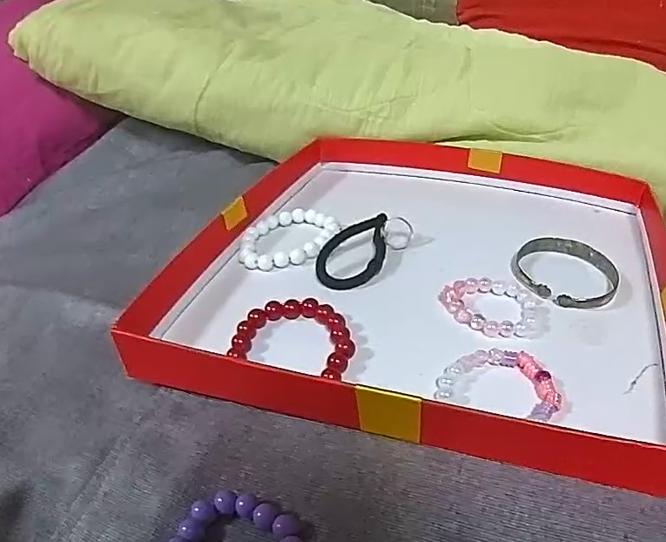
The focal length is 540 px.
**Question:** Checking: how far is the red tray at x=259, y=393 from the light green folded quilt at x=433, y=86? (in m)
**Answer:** ~0.304m

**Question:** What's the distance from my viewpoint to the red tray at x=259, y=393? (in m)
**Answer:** ~0.218m

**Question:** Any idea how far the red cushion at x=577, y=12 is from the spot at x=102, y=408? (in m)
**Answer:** ~0.847m

